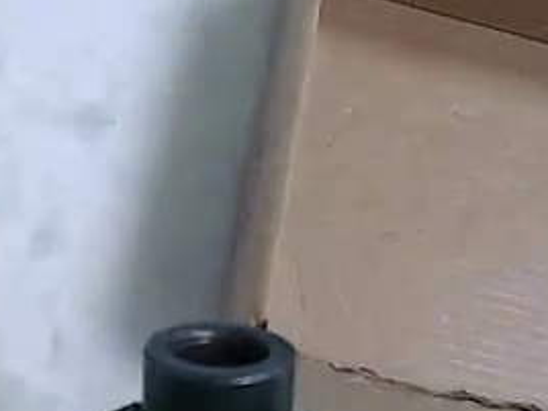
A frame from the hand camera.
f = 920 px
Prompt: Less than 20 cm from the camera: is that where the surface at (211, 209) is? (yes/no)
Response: no

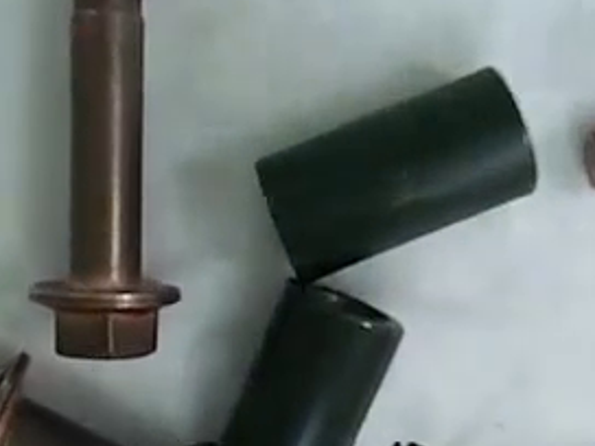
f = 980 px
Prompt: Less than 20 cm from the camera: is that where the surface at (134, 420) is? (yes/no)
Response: yes

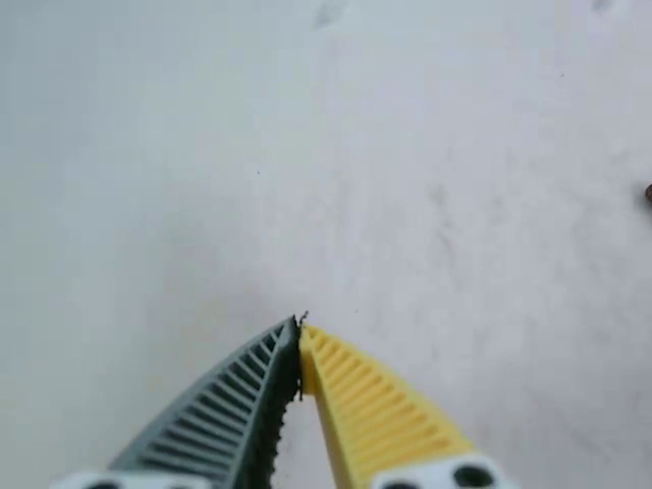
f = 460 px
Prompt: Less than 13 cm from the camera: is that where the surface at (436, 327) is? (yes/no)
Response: no

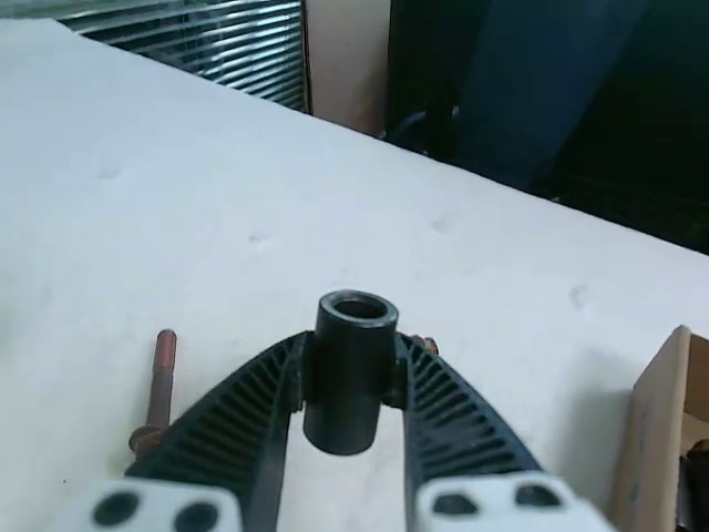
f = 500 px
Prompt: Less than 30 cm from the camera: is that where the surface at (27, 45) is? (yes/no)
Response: no

